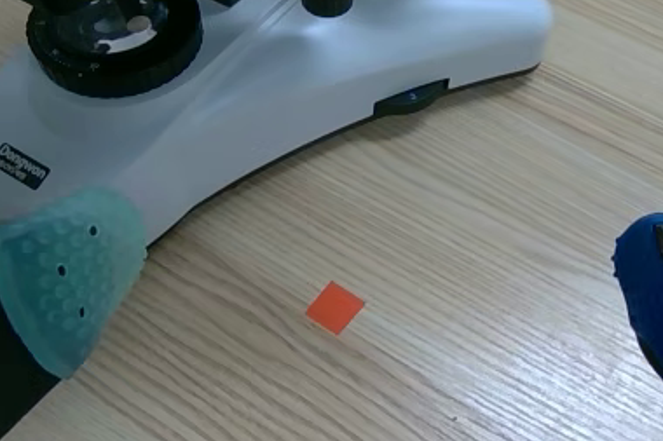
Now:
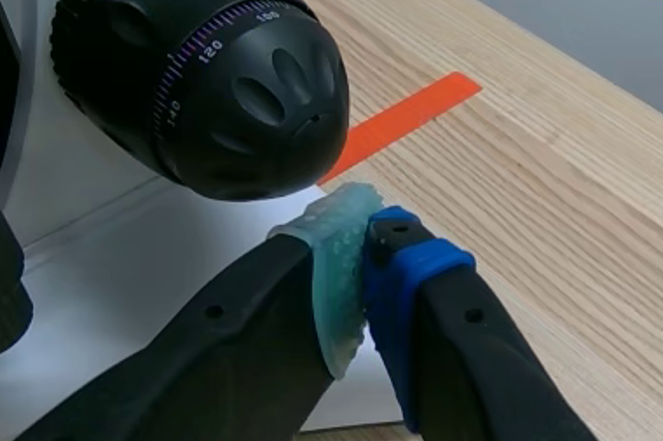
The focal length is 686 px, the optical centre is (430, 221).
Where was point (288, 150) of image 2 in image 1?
out of view
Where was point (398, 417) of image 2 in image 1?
[510, 71]
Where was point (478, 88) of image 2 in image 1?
out of view
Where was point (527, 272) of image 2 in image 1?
out of view
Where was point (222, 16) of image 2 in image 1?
out of view
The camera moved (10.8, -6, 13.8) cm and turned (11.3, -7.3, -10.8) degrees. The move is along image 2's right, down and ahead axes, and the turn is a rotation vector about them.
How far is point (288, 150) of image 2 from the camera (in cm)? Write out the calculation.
In image 1: out of view, so can't triangulate
Depth by eye ≈ 14.8 cm
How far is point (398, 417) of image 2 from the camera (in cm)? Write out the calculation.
In image 1: (510, 71)
Lens distortion: small
Without the rotation = (510, 71) rotated by (-11.3, 7.3, 10.8) degrees = (612, 232)
Parallax in x = 612 - 398 = 214 px
Pixels from centre = 612 - 430 = 182 px
Depth = (focal length · move right - pixels from centre · move ahead) / parallax = (686 · 10.8 - 182 · 13.8) / 214 = (7408.8 - 2511.6) / 214 = 4897.2 / 214 = 22.9 cm
